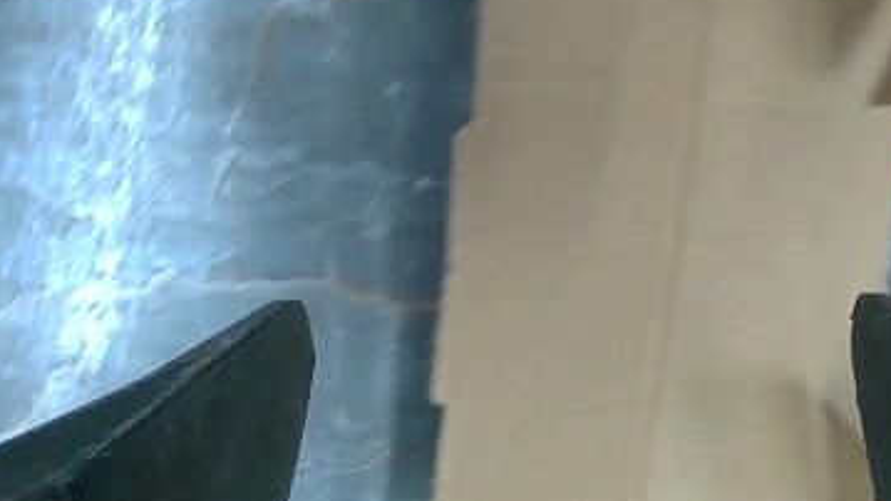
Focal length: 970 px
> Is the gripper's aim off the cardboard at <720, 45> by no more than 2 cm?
no
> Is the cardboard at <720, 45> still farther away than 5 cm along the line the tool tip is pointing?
yes
